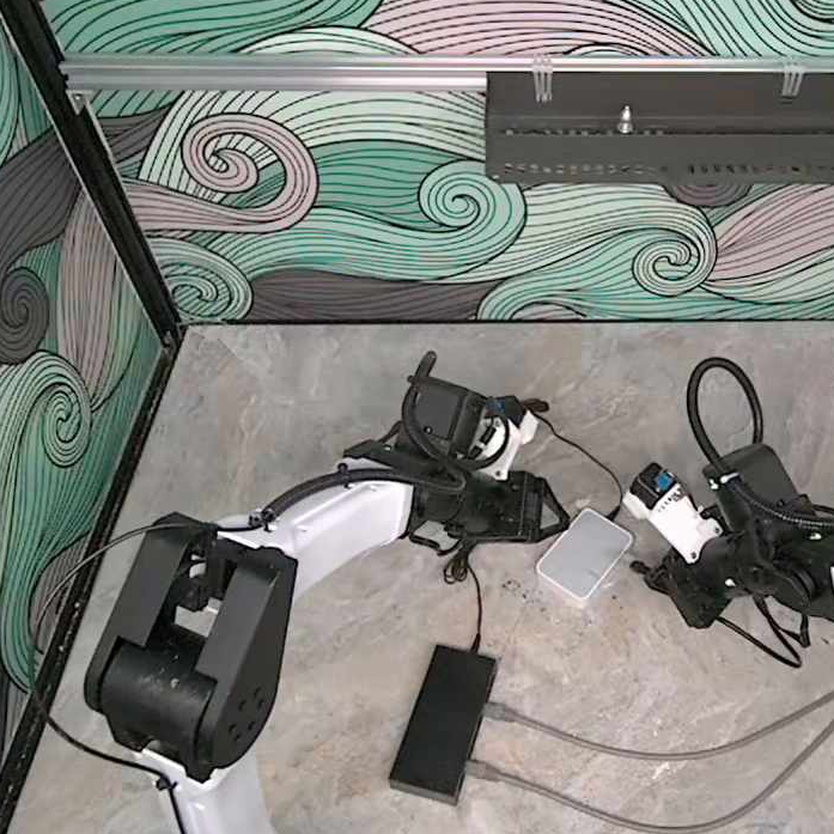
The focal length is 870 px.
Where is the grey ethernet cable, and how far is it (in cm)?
(501, 712), 87.1 cm
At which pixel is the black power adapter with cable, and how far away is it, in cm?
(456, 570), 98.4 cm
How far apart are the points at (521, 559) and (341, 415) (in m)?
0.320
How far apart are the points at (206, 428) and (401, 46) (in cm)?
53.9
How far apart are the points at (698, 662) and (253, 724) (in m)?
0.534
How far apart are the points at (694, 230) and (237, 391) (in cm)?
65.7
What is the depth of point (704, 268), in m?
1.230
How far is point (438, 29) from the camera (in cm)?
96.6
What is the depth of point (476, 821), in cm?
81.8
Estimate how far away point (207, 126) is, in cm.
105.1
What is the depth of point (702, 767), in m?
0.845
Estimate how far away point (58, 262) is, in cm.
102.4
